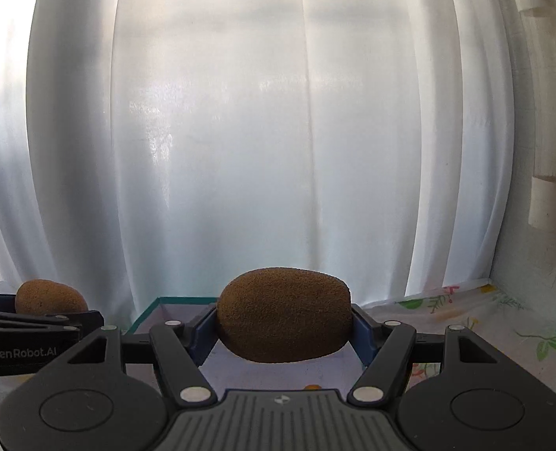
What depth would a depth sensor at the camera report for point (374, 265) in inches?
19.4 inches
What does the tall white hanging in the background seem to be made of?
Thin, sheer fabric
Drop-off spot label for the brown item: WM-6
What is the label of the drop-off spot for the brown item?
The drop-off spot is labelled WM-6.
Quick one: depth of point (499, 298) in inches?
18.4 inches
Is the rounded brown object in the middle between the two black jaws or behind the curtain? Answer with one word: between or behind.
Between
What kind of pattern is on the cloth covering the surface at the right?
A floral pattern
